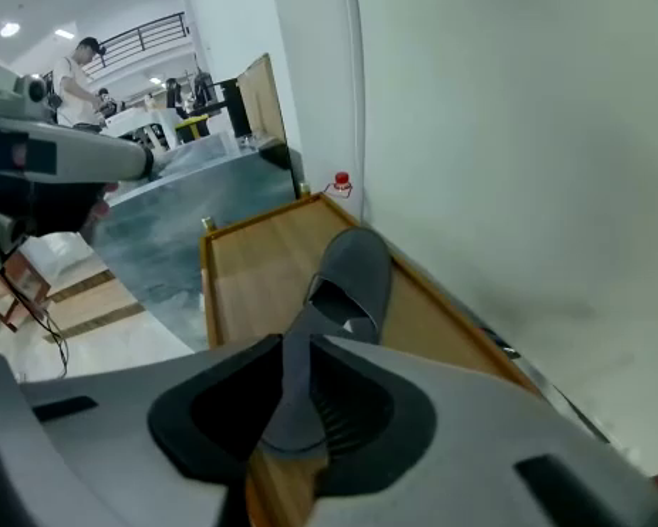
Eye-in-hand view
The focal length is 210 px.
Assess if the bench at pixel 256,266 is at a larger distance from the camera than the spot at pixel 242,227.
no
